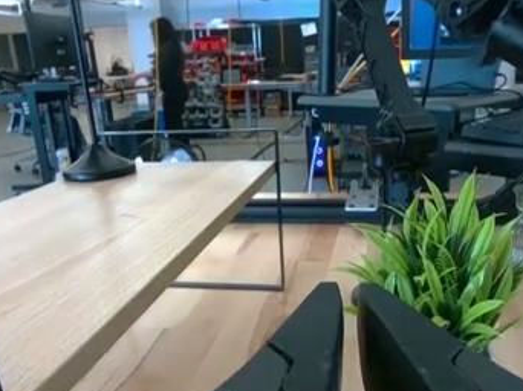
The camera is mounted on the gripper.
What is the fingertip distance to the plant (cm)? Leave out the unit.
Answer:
19.3
